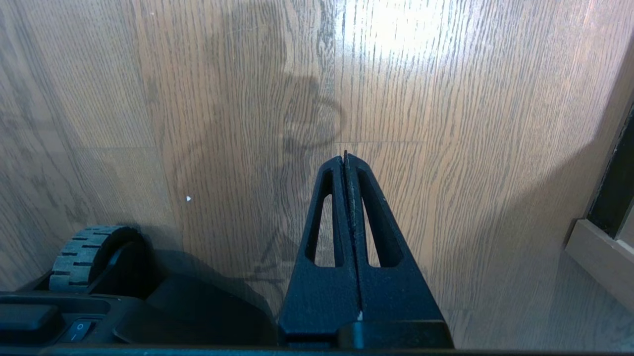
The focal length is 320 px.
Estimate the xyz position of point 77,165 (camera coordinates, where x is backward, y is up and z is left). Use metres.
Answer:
(-0.471, 0.017, 0.356)

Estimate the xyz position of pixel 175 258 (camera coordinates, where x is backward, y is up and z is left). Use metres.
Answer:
(-0.531, -0.137, 0.235)

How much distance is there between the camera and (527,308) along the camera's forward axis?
0.564 metres

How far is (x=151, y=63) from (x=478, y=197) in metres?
0.490

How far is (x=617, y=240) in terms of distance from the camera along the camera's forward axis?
1.369 ft

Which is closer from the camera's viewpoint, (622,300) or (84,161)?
(622,300)

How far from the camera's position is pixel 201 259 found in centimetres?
52.9

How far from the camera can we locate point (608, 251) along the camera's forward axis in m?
0.418

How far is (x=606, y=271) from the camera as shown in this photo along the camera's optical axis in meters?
0.421

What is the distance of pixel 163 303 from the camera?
41.5 cm

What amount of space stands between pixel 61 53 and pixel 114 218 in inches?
9.77

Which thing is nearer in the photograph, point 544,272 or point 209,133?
point 209,133

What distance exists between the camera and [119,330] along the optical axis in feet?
0.994

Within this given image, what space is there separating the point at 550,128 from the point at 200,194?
1.664 feet

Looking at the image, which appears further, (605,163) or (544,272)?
(544,272)

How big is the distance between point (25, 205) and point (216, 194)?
31.8 cm

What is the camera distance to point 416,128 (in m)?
0.427
